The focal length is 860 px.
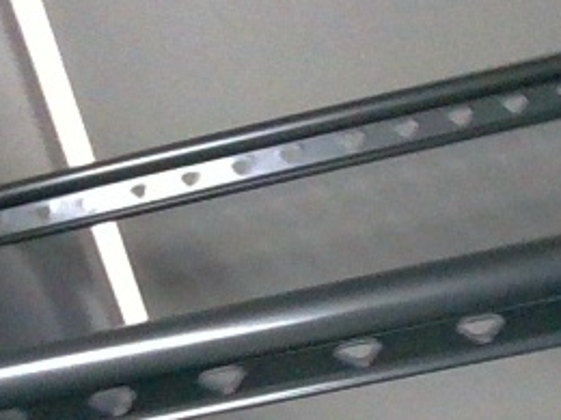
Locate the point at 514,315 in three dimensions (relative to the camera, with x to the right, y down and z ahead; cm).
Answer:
(10.0, 4.5, 36.3)

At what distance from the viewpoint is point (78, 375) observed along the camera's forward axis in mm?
362

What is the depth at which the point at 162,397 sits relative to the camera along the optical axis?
0.377 meters

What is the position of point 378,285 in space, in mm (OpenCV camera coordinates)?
(41, 32, 356)

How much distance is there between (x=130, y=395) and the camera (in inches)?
14.80

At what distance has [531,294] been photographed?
0.348 meters

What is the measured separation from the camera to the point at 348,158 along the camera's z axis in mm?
836

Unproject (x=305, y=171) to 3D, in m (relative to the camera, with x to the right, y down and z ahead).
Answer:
(0.025, -0.036, 0.839)

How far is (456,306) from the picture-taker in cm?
35.1

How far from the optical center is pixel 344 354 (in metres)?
0.368

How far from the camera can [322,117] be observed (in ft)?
2.747

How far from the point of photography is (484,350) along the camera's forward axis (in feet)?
1.185
